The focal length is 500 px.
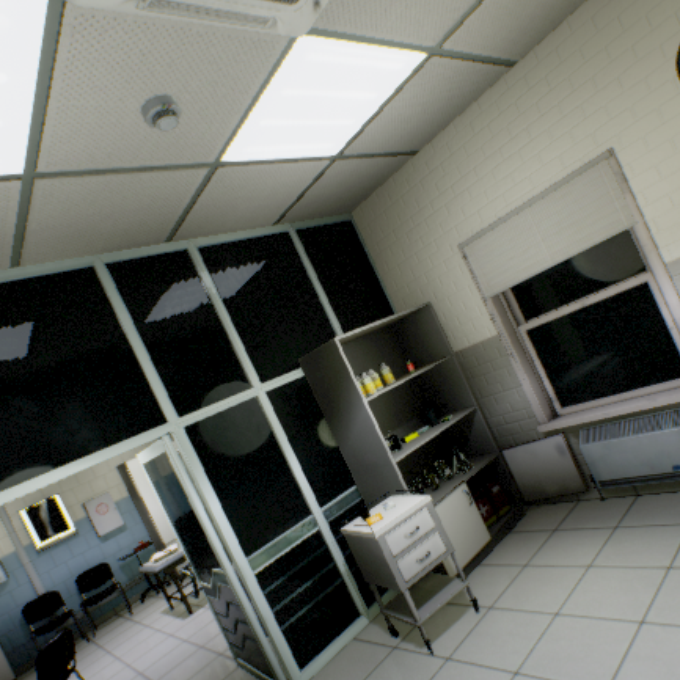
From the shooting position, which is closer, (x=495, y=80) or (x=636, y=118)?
(x=636, y=118)

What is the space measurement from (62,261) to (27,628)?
6494mm

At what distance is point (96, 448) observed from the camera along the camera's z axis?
3.16m

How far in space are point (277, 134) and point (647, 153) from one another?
7.60 feet

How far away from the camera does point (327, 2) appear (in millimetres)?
2220

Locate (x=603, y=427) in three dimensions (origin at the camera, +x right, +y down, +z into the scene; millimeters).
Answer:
(2075, 705, 3811)

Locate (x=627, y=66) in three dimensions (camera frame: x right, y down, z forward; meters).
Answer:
(1.78, -1.66, 3.20)

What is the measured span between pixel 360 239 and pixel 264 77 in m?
2.67

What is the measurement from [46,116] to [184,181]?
1.00 m

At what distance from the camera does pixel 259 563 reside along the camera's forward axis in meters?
3.46

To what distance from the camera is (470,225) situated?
4261 millimetres

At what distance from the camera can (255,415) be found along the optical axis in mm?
3853

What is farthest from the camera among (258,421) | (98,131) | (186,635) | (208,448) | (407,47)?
(186,635)

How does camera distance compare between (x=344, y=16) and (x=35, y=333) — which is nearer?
(x=344, y=16)

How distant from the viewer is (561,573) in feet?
10.5

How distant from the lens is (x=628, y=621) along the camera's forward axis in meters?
2.48

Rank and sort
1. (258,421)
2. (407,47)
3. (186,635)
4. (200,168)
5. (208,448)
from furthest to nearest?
(186,635) → (258,421) → (208,448) → (200,168) → (407,47)

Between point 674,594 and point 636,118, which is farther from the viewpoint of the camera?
point 636,118

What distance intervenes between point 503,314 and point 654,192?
55.7 inches

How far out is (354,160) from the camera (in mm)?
3981

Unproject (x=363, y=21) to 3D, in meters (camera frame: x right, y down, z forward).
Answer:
(0.12, -1.47, 2.51)

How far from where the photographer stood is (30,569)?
7.29 meters

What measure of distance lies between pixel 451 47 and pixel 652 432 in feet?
9.43
